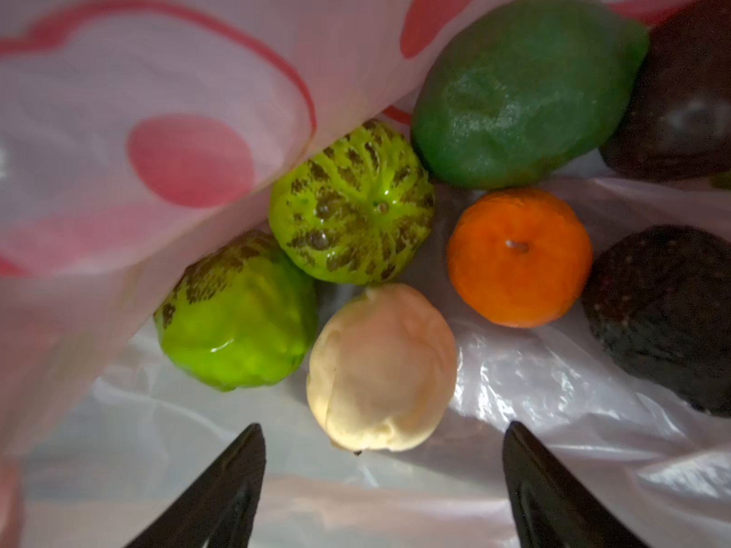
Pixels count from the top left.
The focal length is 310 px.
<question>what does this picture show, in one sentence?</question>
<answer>it shows a group of colorful fruit-like objects lying on shiny plastic, with two dark gripper fingers reaching in from below.</answer>
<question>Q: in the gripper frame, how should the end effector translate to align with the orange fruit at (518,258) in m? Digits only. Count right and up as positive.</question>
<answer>(+0.058, +0.034)</answer>
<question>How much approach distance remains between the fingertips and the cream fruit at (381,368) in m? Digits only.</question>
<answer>0.029</answer>
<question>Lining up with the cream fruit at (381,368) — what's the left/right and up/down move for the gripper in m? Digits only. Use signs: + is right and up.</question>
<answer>(+0.002, +0.000)</answer>
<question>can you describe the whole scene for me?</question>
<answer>several fruit-like items sit on crinkled, shiny pale plastic, including a small orange one, a pale cream one, green ones with dark markings, a larger smooth green one and dark brown ones. a translucent sheet with red and pink patterns drapes over the left side and top. two dark gripper tips poke in from the bottom edge.</answer>
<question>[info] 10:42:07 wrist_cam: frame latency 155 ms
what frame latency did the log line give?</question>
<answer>155 ms</answer>
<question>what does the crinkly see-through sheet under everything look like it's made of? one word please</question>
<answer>plastic</answer>
